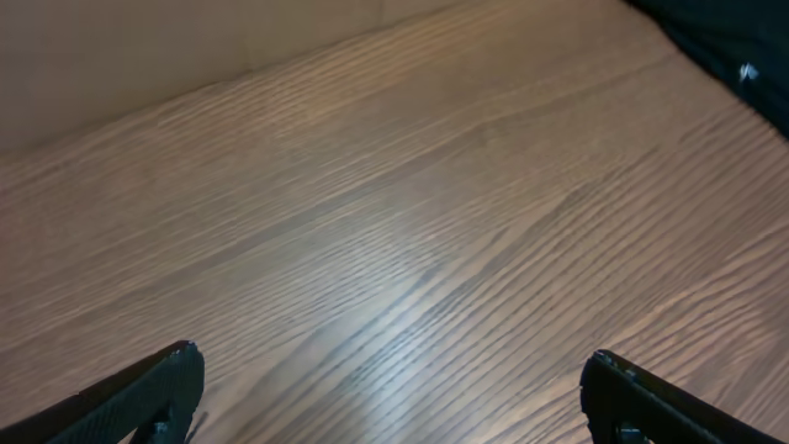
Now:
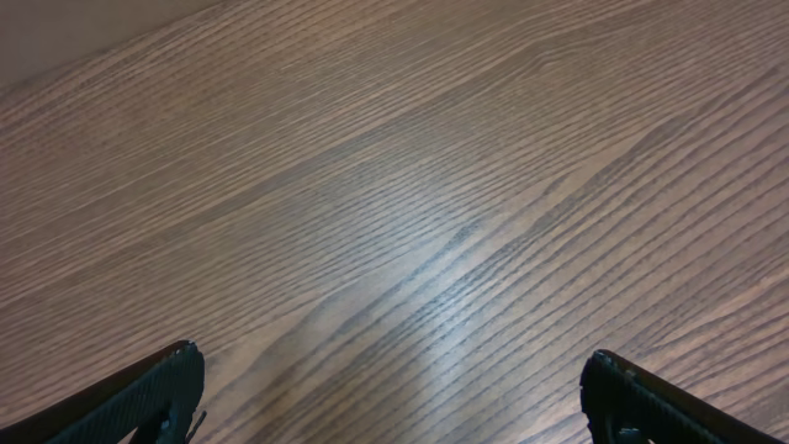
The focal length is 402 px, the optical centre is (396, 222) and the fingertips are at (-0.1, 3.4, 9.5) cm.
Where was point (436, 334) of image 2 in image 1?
[408, 359]
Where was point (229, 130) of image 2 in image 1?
[231, 187]
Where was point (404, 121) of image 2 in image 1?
[379, 183]
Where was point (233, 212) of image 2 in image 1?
[234, 258]
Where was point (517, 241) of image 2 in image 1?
[471, 280]
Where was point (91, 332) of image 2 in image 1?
[100, 366]
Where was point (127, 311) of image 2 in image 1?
[135, 346]
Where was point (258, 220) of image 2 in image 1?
[255, 264]
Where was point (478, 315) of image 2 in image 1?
[442, 342]
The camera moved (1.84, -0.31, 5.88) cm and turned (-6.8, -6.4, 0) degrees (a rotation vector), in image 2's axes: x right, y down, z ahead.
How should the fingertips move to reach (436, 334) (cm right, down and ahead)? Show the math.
In image 1: (408, 359)
Lens distortion: small
Without the rotation = (408, 359) rotated by (6.8, 6.4, 0) degrees = (452, 309)
Disparity in y = 309 - 334 = -25 px
Pixels from centre = 309 - 222 = 87 px
Depth = (focal length × move down - pixels from centre × move ahead) / disparity = (402 × (-0.31) - 87 × 5.88) / (-25) = (-124.62 - 511.56) / (-25) = -636.18 / (-25) = 25.4 cm
Right of the camera = (x - centre x) × depth / focal length = (436 - 396) × 25.4 / 402 = 2.5 cm
Down from the camera = (y - centre y) × depth / focal length = (334 - 222) × 25.4 / 402 = 7.1 cm
Offset = (right, down, depth) - fingertips = (2.5, 7.1, 25.4) - (-0.1, 3.4, 9.5) = (2.6, 3.7, 15.9) cm
Between the fingers? no
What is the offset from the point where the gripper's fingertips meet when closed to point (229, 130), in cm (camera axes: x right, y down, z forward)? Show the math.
In image 1: (231, 187)
Lens distortion: small
Without the rotation = (231, 187) rotated by (6.8, 6.4, 0) degrees = (279, 140)
Disparity in x = 279 - 229 = 50 px
Pixels from centre = 279 - 396 = -117 px
Depth = (focal length × move right - pixels from centre × move ahead) / disparity = (402 × 1.84 - (-117) × 5.88) / 50 = (739.68 - (-687.96)) / 50 = 1427.64 / 50 = 28.6 cm
Right of the camera = (x - centre x) × depth / focal length = (229 - 396) × 28.6 / 402 = -11.9 cm
Down from the camera = (y - centre y) × depth / focal length = (130 - 222) × 28.6 / 402 = -6.5 cm
Offset = (right, down, depth) - fingertips = (-11.9, -6.5, 28.6) - (-0.1, 3.4, 9.5) = (-11.8, -9.9, 19.1) cm
Between the fingers? no
